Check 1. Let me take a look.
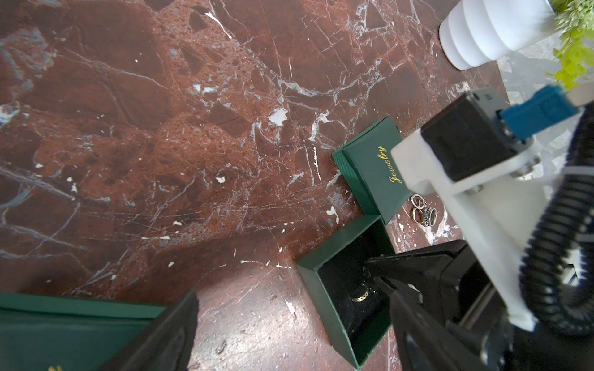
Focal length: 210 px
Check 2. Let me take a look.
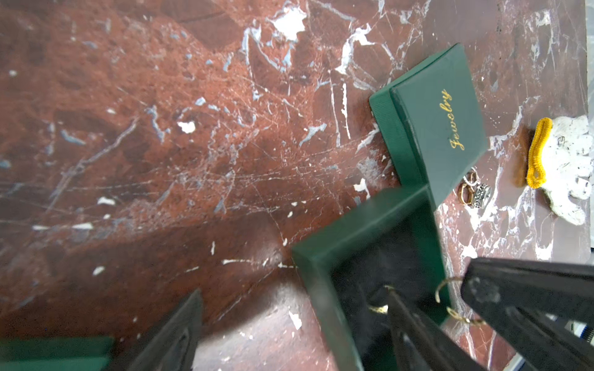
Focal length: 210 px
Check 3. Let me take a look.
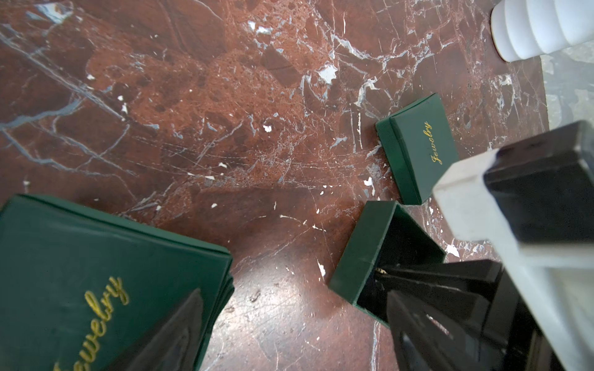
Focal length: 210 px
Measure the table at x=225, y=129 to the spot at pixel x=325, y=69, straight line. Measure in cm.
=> 10.5
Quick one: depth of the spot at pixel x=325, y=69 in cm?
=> 18.5
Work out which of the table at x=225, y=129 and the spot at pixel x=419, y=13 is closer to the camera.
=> table at x=225, y=129
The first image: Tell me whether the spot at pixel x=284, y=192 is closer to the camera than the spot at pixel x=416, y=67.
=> Yep
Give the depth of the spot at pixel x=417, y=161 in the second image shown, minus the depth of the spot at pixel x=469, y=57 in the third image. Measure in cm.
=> -16.5
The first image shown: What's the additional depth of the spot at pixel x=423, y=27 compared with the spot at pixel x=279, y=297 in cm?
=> 17.7
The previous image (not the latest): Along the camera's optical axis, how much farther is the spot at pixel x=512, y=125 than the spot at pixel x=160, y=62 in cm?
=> 14.8
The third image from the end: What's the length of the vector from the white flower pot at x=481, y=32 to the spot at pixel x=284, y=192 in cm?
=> 38.2
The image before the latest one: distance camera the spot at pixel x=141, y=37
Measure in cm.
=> 8.7
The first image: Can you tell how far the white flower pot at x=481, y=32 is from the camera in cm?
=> 31.0
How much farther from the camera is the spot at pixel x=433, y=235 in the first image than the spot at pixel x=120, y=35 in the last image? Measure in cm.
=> 14.9
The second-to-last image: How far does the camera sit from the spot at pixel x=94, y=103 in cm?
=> 8.1
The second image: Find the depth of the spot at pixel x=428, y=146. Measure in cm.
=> 13.7
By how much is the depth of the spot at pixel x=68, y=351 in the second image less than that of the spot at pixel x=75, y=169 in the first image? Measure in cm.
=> 5.8
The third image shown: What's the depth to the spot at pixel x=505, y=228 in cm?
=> 7.9
